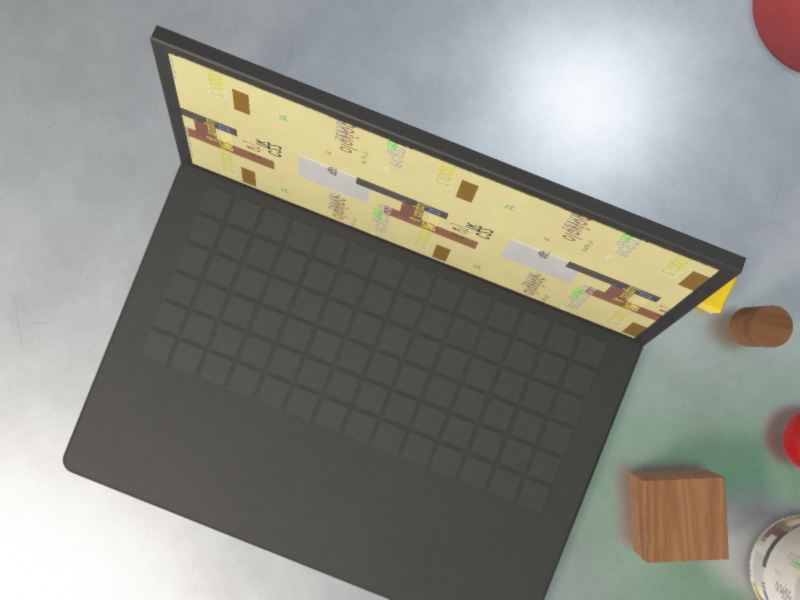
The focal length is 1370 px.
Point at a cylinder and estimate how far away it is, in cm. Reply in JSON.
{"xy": [761, 326], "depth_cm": 79.7}
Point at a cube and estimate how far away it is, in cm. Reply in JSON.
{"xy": [679, 515], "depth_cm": 80.0}
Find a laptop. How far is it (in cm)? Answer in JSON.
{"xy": [373, 340], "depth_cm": 83.8}
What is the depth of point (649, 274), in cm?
70.9
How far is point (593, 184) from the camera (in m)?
0.853
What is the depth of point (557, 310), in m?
0.838
